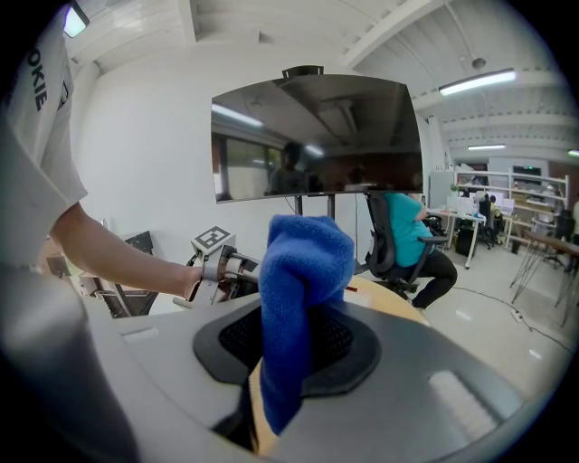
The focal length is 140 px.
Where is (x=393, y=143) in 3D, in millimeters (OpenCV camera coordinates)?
(550, -450, 558)

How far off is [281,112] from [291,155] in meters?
0.252

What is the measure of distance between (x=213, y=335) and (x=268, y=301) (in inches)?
1.37

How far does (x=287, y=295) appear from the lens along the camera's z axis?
73 millimetres

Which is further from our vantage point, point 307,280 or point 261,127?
point 261,127

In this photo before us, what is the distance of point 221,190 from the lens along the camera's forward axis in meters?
0.731

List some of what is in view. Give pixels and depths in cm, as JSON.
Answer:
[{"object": "fluffy blue terry cloth", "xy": [304, 272], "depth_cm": 7.2}]

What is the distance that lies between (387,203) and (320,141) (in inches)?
23.00

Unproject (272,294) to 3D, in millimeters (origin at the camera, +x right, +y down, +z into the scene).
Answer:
(-10, 38, 72)

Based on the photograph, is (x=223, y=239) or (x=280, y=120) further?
(x=280, y=120)

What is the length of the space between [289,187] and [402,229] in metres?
0.798

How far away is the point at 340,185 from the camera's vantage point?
65.6 centimetres

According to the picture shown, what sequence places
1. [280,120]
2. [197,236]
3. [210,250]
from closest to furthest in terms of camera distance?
[210,250]
[197,236]
[280,120]

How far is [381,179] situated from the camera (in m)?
0.618

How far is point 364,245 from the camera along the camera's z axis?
54.73 inches

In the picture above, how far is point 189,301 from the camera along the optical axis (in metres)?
0.162

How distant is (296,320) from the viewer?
75 millimetres

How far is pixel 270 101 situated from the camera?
1.900ft
